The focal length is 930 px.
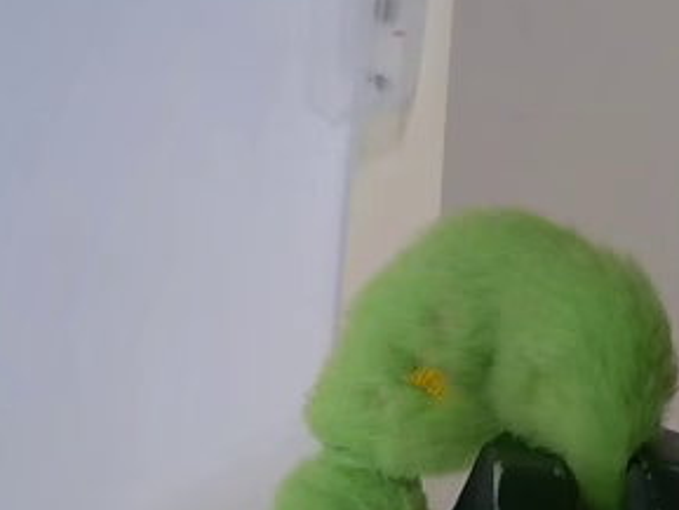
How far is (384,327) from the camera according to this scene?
0.098m

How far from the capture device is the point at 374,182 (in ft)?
1.788

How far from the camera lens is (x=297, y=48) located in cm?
63.2

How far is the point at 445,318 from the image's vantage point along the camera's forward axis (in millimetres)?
92

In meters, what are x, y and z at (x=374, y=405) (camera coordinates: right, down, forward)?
(0.004, 0.016, 0.097)

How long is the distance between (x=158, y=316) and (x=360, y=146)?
161mm

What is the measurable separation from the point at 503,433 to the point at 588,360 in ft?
0.043

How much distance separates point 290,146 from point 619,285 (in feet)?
1.795

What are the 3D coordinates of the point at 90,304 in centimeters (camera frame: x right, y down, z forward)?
(-14.6, 3.2, 58.4)

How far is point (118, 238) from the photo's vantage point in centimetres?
59.2

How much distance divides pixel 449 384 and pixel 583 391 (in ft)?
0.056

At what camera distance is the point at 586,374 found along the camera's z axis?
79mm

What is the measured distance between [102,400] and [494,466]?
0.526 m

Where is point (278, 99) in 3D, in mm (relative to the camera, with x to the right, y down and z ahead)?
(-37, -97, 624)

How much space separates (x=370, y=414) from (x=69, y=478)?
0.508m

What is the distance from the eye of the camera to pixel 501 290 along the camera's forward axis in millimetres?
88

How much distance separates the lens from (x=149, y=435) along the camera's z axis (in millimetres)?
578

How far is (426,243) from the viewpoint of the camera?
0.321ft
